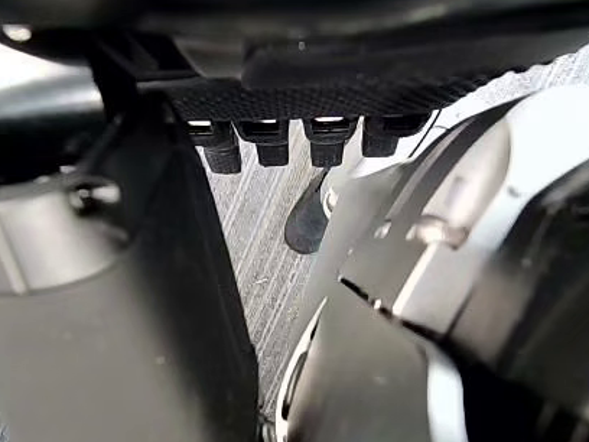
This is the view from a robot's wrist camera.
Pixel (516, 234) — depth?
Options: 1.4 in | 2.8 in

2.8 in

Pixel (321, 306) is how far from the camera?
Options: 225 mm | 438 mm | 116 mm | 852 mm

116 mm

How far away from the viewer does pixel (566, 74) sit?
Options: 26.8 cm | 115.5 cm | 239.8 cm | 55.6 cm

55.6 cm

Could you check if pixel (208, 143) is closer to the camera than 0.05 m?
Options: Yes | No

No

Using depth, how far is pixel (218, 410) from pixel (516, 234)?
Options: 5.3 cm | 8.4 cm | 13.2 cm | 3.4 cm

5.3 cm

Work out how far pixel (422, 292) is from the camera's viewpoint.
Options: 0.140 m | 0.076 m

0.076 m

